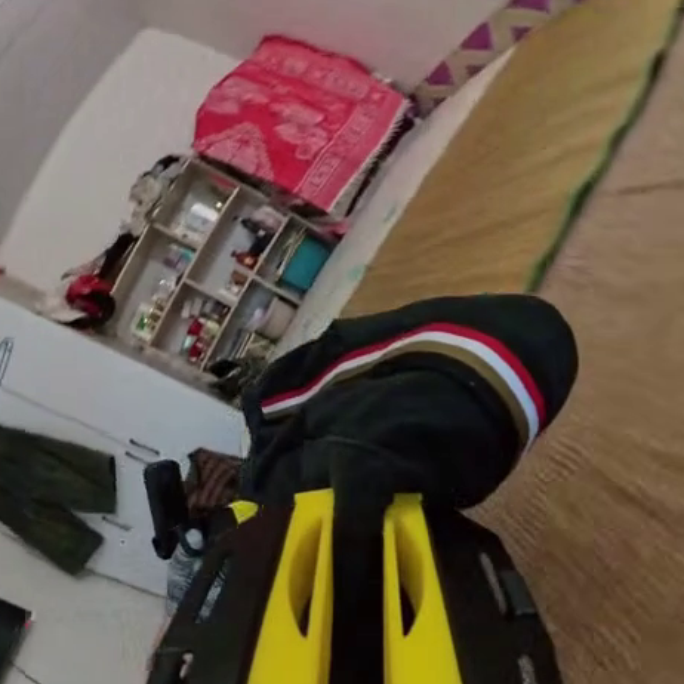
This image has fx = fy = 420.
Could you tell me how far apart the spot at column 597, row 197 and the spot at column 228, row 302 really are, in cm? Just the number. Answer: 248.7
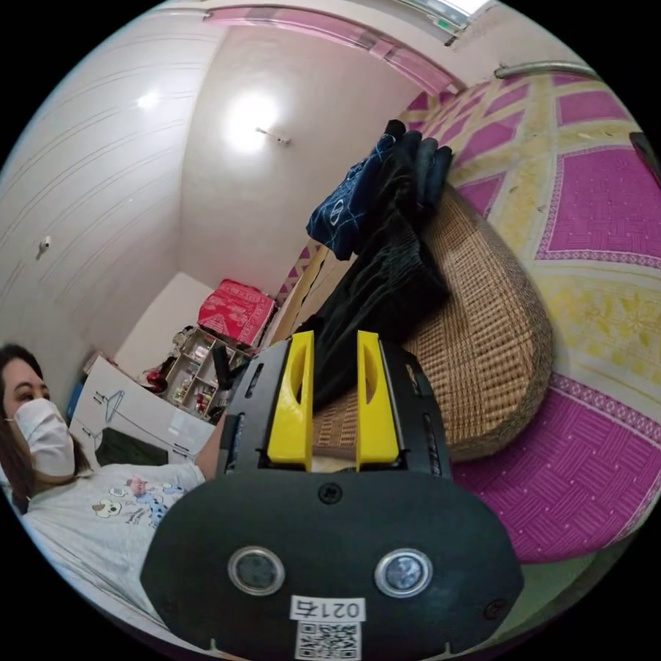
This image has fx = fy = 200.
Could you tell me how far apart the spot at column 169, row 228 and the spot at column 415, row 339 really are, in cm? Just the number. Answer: 385.5
